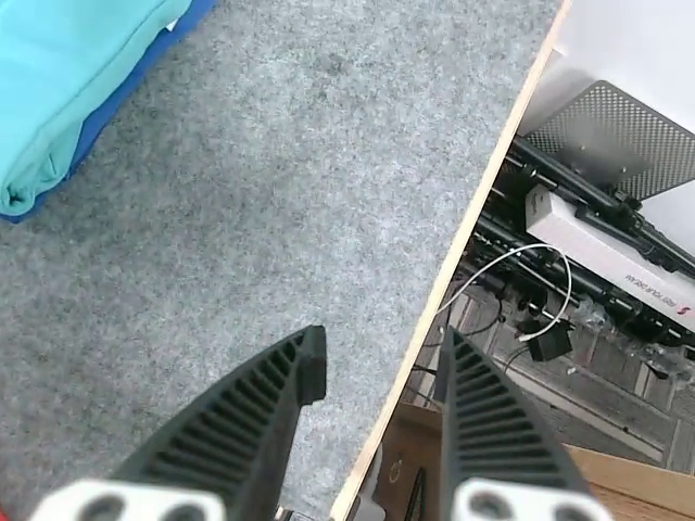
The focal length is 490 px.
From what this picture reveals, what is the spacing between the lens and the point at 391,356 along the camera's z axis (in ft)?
0.80

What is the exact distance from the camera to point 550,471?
8.3cm

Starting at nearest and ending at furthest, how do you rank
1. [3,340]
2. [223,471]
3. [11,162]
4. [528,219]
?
[223,471] < [11,162] < [3,340] < [528,219]

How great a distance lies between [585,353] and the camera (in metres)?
1.08

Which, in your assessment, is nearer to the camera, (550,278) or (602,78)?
(602,78)

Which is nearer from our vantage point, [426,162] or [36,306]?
[36,306]

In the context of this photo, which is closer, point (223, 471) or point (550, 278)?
point (223, 471)

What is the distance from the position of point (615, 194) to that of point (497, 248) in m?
0.25

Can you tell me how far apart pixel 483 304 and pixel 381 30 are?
0.83 metres

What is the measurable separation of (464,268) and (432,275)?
76.3 centimetres

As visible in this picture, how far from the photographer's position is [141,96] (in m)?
0.23

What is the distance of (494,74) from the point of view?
290mm

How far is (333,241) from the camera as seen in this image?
0.808 ft

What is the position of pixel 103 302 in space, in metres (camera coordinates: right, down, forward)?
(-0.112, 0.018, 0.213)

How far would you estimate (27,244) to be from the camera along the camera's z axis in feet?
0.69

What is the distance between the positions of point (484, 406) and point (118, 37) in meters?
0.19

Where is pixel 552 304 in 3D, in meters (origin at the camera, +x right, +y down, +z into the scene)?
(0.402, 0.091, 1.033)

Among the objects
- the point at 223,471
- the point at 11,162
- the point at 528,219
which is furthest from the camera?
the point at 528,219

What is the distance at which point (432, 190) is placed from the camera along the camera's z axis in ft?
0.88

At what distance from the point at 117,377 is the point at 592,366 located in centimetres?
108.1

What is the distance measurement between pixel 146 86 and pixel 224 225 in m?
0.08

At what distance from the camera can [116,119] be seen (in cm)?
22.9

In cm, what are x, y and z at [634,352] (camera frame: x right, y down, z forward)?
(62.1, 20.7, 111.7)
